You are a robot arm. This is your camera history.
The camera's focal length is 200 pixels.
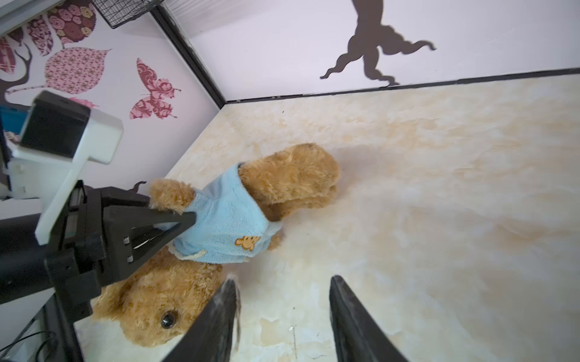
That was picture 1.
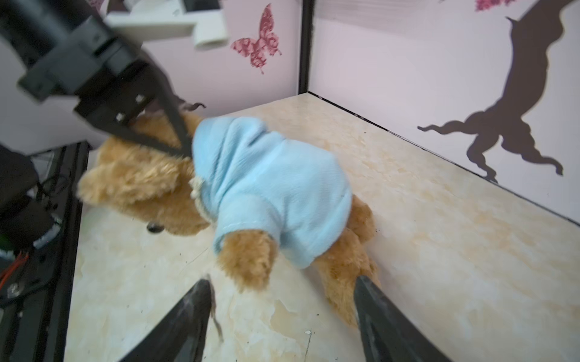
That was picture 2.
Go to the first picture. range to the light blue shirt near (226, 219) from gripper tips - 5.8 inches.
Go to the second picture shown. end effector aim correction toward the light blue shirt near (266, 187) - Left 0.4 inches and up 0.0 inches.
